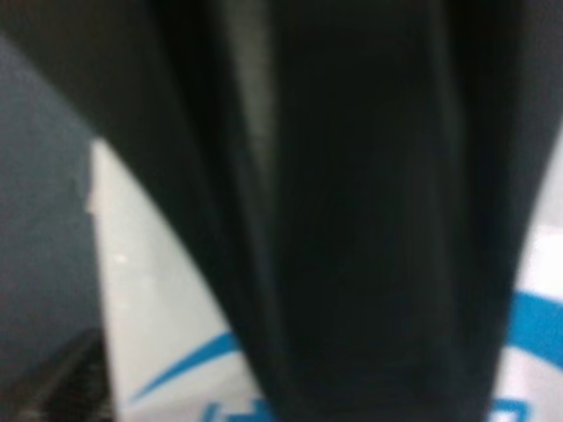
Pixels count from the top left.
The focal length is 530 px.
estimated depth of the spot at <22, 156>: 32cm
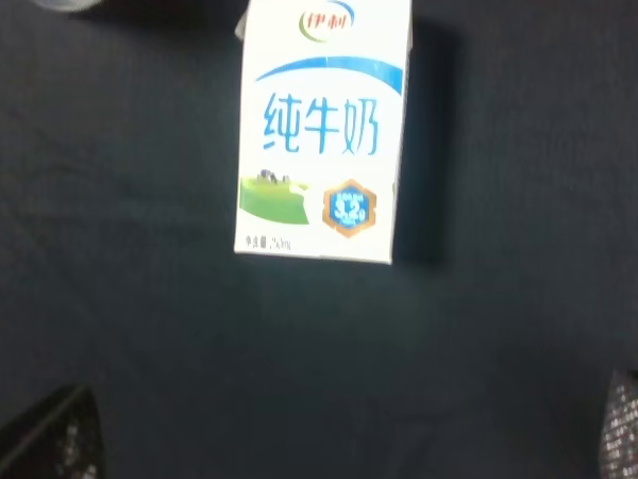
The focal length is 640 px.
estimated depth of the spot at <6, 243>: 31cm
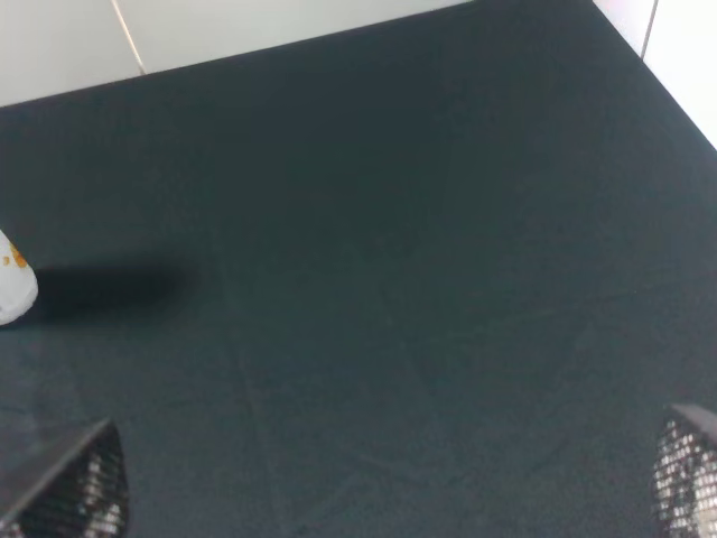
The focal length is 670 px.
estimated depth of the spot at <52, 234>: 51cm
